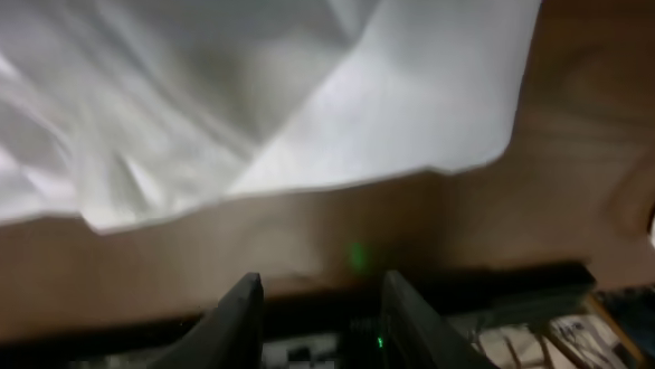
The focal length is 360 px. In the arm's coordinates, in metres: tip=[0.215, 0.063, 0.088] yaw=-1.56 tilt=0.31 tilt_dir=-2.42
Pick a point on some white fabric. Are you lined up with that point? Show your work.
White fabric: pixel (182, 86)
Where the gripper would land: (278, 111)
Gap right in the picture ~ -0.041 m
Gap up in the picture ~ 0.017 m
Picture right, in the arm's axes = (cos(yaw), sin(yaw)) = (cos(-1.56), sin(-1.56)) = (0.011, -1.000)
Picture up, in the arm's axes = (-sin(yaw), cos(yaw)) = (1.000, 0.011)
Move = gap right * picture right + gap up * picture up = -0.041 * (0.011, -1.000) + 0.017 * (1.000, 0.011) = (0.017, 0.041) m
Target = tip + move = (0.215, 0.063) + (0.017, 0.041) = (0.232, 0.104) m
Length of the move = sqrt(0.017**2 + 0.041**2) = 0.044 m
Lined up (within 0.02 m)? 0.044 >= 0.02, so no
